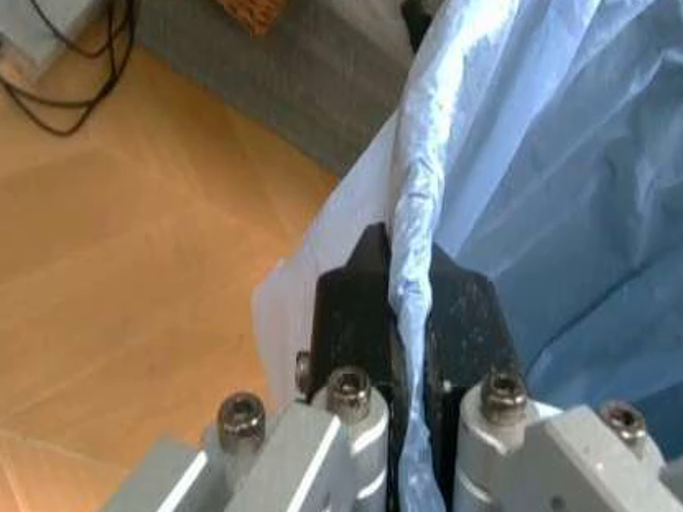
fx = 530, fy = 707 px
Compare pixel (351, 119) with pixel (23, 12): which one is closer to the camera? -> pixel (23, 12)
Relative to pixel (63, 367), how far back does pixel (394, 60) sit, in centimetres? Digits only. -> 50.1
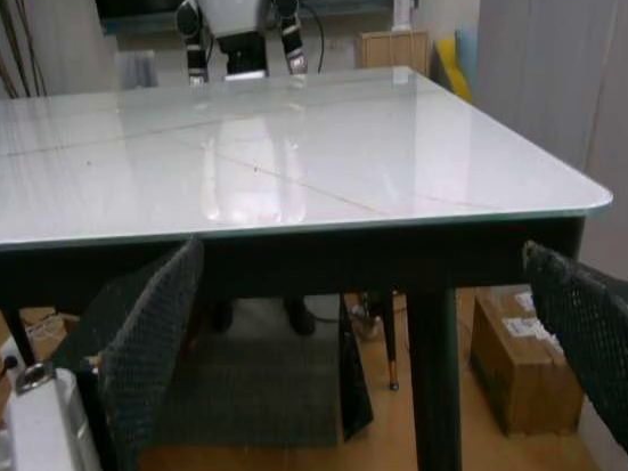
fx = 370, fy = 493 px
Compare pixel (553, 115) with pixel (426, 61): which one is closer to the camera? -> pixel (553, 115)
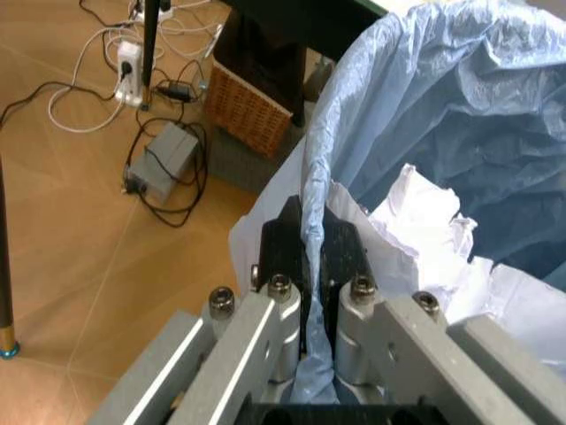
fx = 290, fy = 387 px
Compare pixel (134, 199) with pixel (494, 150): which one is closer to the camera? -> pixel (494, 150)
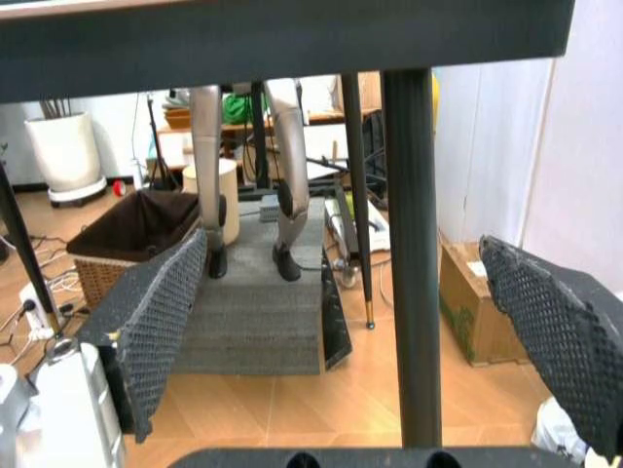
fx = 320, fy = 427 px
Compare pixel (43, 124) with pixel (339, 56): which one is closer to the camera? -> pixel (339, 56)
